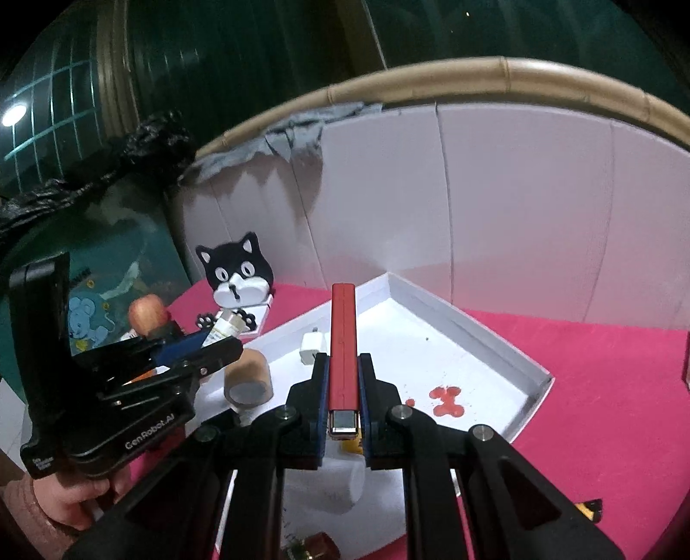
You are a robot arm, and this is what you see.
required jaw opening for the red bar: 0.011m
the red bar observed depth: 0.112m
